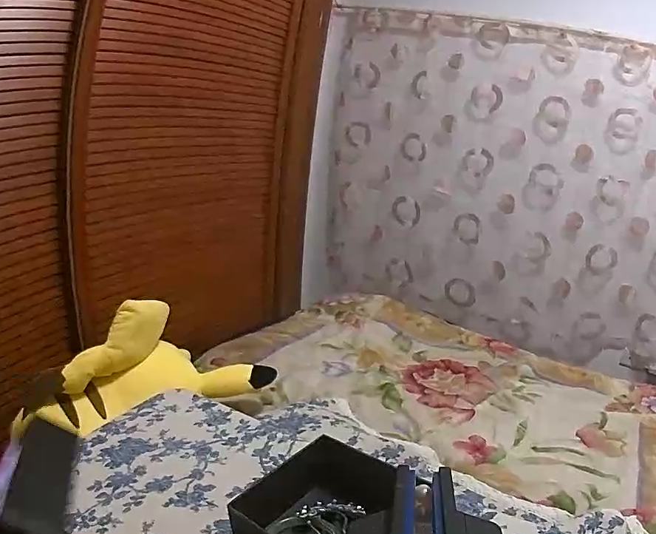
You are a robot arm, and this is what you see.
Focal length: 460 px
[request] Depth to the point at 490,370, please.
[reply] 4.1 feet
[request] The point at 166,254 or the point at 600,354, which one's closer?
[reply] the point at 166,254
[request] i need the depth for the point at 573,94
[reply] 5.7 feet
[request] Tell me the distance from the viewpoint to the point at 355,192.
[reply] 7.9 feet
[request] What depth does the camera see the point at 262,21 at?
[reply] 4.0 feet
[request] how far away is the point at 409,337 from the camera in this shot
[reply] 4.7 feet
